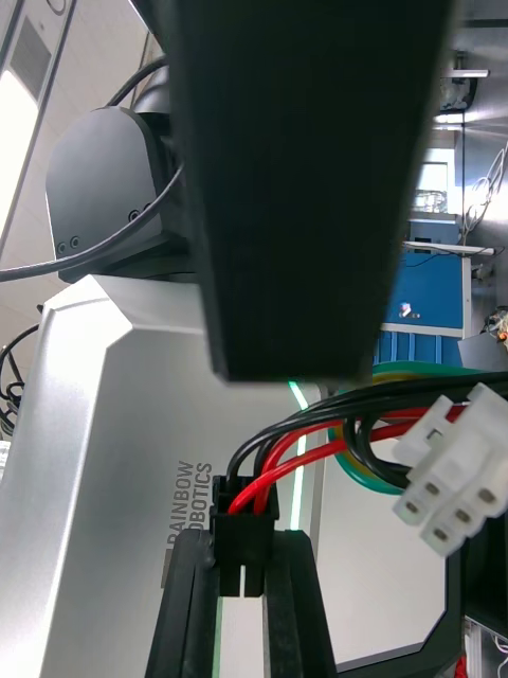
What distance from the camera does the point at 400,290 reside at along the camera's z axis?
2.52 m

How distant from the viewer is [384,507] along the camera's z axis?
23.7 centimetres

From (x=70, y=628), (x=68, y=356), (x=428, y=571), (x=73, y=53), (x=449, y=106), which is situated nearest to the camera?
(x=70, y=628)

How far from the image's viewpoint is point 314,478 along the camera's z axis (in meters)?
0.23

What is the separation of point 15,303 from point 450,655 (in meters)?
2.78

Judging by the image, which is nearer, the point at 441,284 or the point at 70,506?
the point at 70,506

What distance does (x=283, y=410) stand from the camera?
221 millimetres

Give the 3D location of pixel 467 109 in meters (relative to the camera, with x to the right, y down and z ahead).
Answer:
(1.583, -1.666, 2.971)

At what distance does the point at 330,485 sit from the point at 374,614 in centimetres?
7.3

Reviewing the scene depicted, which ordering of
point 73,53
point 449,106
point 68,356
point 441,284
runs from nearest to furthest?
point 68,356 < point 441,284 < point 73,53 < point 449,106

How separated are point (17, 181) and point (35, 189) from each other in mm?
131

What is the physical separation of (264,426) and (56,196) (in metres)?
0.21

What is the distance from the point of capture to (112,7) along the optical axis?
3088 millimetres

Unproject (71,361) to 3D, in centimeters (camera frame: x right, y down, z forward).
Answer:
(-9.0, 1.1, 21.2)

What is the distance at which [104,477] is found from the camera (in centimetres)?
19.1

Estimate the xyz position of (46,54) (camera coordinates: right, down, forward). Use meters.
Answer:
(-1.256, -1.776, 2.556)

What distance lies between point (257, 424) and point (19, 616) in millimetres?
134

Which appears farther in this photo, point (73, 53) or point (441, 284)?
point (73, 53)

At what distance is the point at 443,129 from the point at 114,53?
2577 millimetres

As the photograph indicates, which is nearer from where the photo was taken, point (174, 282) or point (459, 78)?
point (174, 282)

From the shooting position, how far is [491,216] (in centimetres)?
248.1

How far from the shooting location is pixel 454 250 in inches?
99.33

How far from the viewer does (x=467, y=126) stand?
295.8 centimetres
